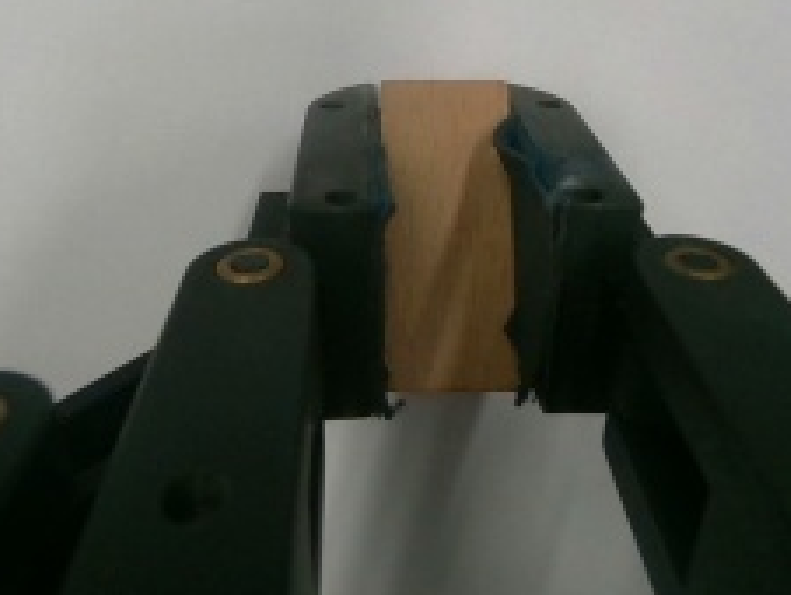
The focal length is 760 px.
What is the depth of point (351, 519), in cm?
10.1
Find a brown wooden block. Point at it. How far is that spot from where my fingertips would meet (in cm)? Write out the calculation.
Where the fingertips would meet: pixel (429, 170), depth ~ 10.8 cm
Brown wooden block: pixel (449, 232), depth ~ 8.6 cm
Forward = object depth - fingertip depth = 8.6 - 10.8 = -2.2 cm
Right of the fingertips ~ 0.1 cm
Down from the fingertips ~ 0.8 cm
Distance = sqrt(forward**2 + right**2 + down**2) = sqrt((-2.2)**2 + 0.1**2 + 0.8**2) = 2.3 cm
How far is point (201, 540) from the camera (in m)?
0.05
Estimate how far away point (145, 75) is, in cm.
11.1
